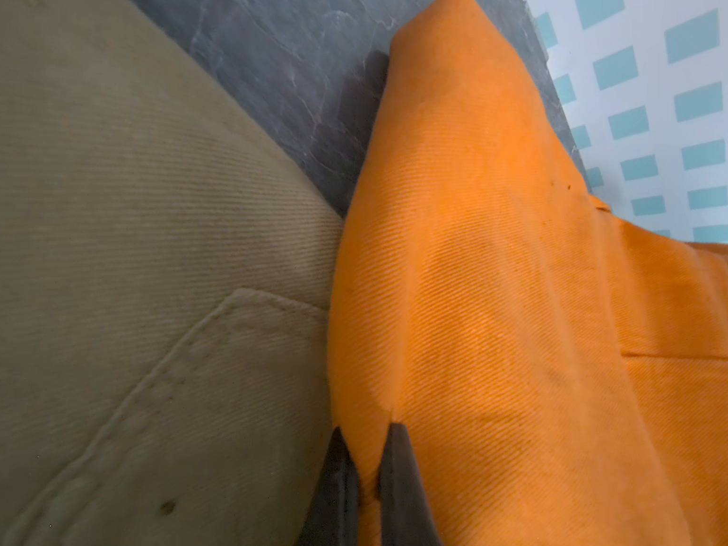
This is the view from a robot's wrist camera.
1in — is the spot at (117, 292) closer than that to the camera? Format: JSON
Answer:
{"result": false}
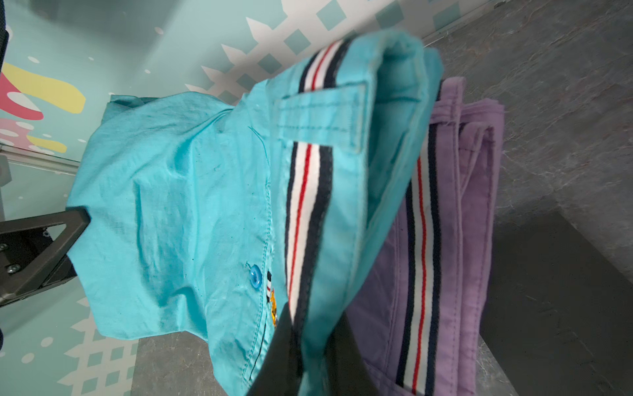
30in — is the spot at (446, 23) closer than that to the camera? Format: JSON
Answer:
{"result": true}
